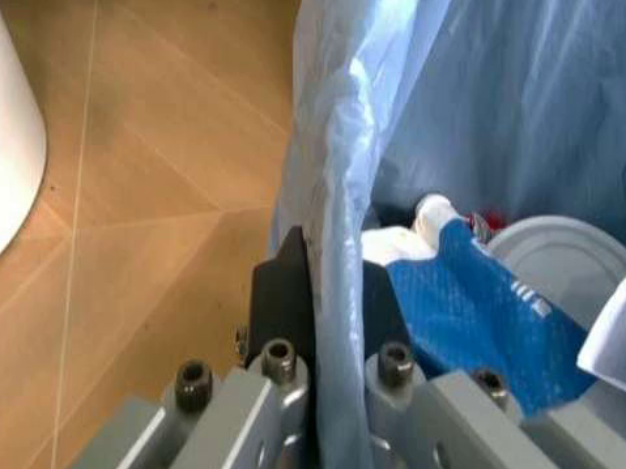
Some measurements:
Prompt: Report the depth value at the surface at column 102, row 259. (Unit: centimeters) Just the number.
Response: 52.4

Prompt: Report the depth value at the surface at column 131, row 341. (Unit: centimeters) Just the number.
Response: 48.5

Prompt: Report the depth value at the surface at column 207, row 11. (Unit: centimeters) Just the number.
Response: 73.8

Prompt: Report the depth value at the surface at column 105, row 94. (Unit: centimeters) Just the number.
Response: 63.9

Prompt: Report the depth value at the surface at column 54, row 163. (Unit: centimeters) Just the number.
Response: 57.6

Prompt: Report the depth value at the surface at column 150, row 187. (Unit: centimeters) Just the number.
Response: 57.7

